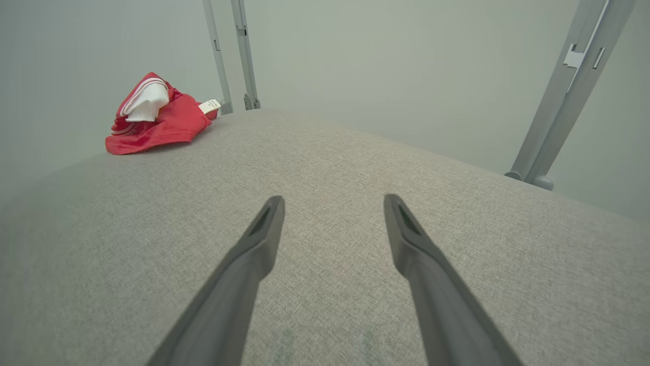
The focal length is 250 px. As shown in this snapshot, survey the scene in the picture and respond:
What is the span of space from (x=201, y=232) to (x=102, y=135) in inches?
30.83

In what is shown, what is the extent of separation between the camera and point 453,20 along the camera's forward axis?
52.2cm

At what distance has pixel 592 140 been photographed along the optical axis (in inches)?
18.00

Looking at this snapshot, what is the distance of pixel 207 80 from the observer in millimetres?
936

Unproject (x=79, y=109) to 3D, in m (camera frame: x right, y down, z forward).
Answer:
(-0.684, -0.205, 0.674)

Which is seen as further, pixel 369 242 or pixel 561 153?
pixel 561 153

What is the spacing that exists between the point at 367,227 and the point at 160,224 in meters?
0.198

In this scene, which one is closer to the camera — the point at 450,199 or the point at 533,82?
the point at 450,199

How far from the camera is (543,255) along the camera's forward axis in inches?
7.63

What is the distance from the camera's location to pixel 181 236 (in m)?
0.225

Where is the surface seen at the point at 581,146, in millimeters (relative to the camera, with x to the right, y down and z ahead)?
(506, -70, 472)

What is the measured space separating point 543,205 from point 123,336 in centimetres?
38.0

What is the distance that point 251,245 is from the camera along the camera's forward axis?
0.081m

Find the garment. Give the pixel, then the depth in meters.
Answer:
(152,121), 0.378 meters

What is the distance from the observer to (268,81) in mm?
1009

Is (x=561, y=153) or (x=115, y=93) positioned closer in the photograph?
(x=561, y=153)

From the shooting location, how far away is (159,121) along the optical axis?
0.382 metres

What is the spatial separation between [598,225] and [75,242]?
0.501 metres
